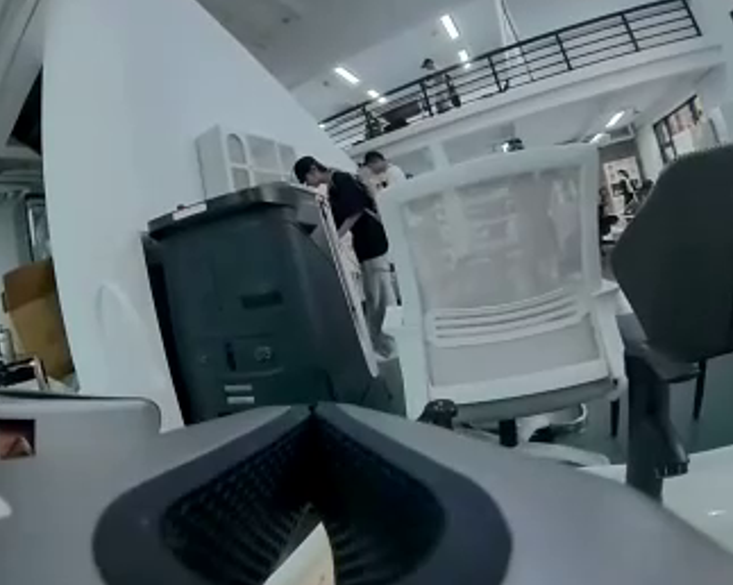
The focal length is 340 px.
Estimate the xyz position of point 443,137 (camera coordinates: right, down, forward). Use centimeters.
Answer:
(130.9, -246.9, 515.6)

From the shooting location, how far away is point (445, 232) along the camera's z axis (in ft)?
2.17

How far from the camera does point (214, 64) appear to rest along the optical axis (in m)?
2.37

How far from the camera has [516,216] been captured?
627mm

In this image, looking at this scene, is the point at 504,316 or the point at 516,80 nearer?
the point at 504,316

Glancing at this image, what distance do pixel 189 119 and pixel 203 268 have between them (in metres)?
1.83

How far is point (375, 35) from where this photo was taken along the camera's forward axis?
15.487 feet

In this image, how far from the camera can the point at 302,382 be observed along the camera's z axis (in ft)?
3.16

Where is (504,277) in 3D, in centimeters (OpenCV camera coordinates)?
(28.4, -2.5, 69.2)

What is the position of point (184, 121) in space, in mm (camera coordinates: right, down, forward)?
(-1309, -1234, 2048)

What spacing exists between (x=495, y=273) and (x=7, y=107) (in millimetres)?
3183

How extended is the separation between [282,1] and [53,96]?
554.7cm

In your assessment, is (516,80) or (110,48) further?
(516,80)

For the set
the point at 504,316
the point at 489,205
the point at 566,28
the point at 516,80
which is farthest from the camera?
the point at 516,80

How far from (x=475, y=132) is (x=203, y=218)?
5.19 meters

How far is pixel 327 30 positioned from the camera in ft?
15.76

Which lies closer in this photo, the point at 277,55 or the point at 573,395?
the point at 573,395

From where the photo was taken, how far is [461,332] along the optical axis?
2.445ft

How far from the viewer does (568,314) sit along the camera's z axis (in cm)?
70.1

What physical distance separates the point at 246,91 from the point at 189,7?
0.96 meters

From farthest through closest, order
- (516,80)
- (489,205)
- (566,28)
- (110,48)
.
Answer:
(516,80)
(566,28)
(110,48)
(489,205)

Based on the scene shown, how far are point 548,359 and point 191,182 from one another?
230.9 centimetres

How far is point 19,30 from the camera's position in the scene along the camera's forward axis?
2.964 ft
